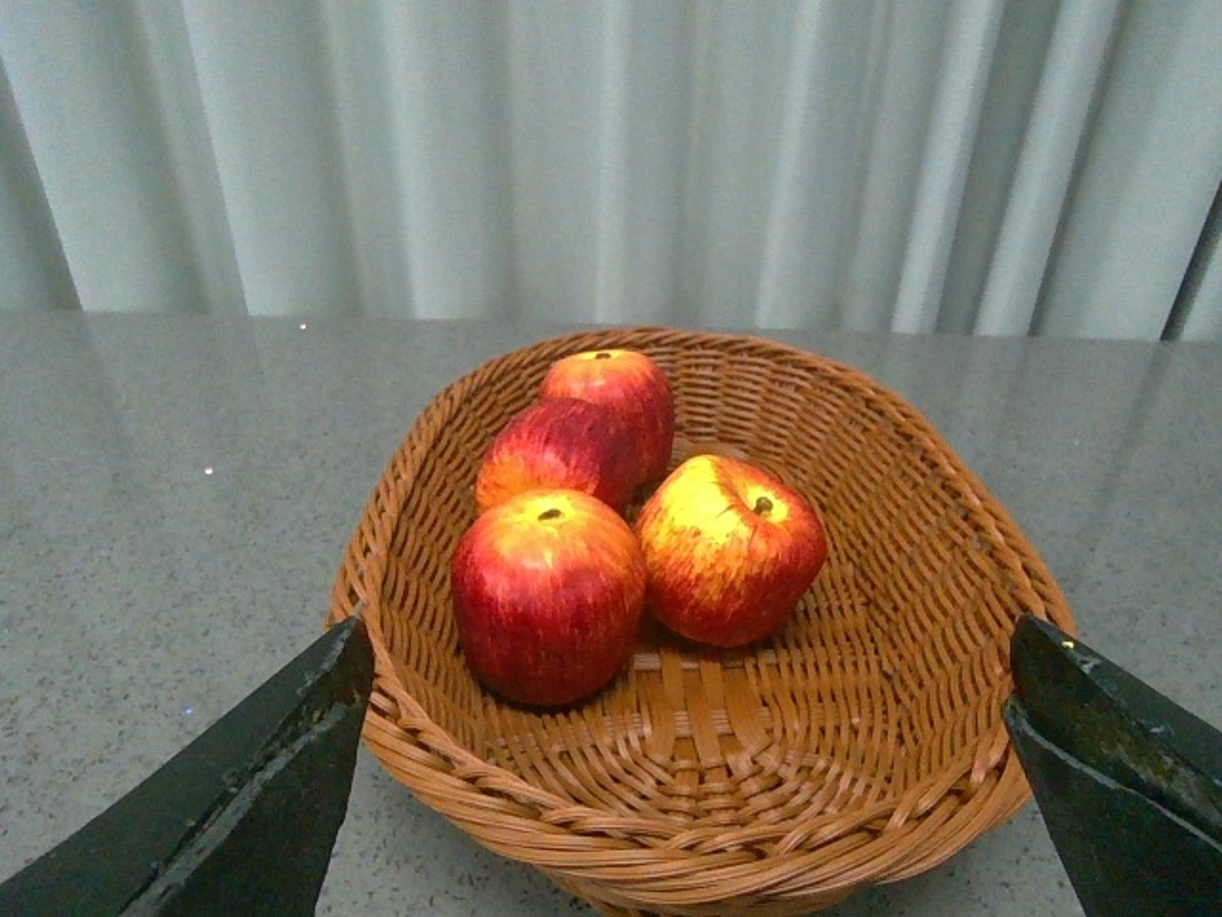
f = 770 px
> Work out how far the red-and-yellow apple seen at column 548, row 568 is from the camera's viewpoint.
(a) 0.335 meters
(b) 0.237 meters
b
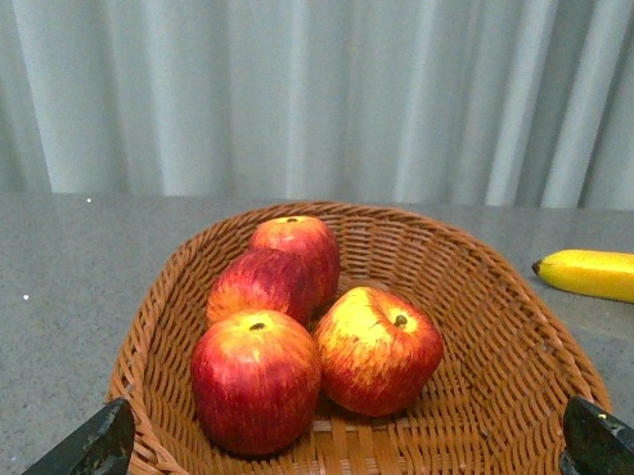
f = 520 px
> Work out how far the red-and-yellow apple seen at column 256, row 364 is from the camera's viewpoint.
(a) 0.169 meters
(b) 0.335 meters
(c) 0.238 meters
c
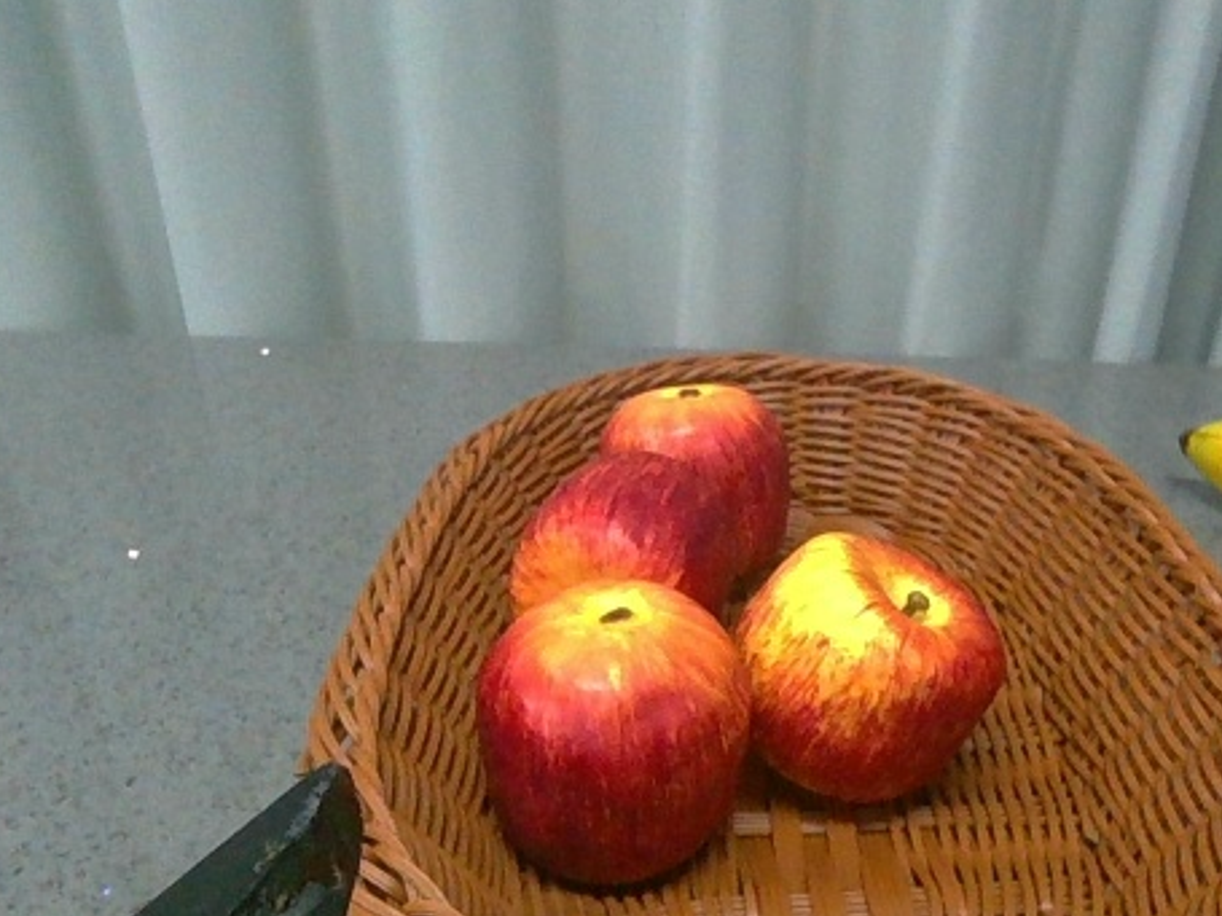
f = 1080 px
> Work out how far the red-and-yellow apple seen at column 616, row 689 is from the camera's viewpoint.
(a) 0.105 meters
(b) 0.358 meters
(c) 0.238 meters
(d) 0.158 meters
c
